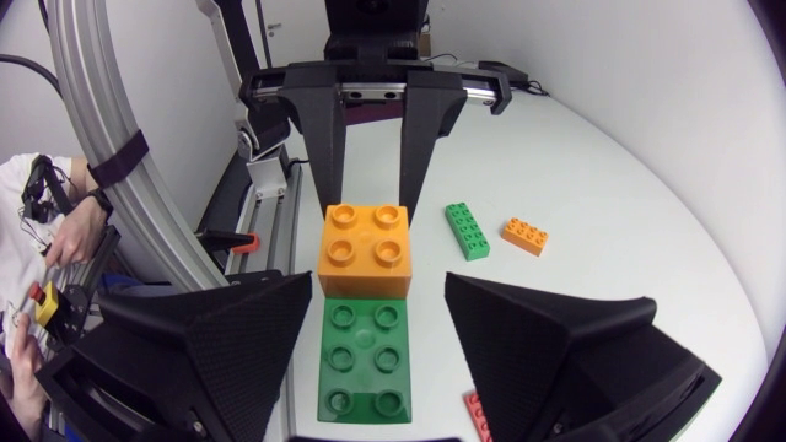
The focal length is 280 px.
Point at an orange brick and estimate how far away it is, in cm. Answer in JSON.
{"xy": [364, 269], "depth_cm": 10.1}
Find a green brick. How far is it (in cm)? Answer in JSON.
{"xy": [364, 357], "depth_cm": 9.8}
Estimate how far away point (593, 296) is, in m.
0.281
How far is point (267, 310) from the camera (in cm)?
7.5
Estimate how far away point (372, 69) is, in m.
0.136
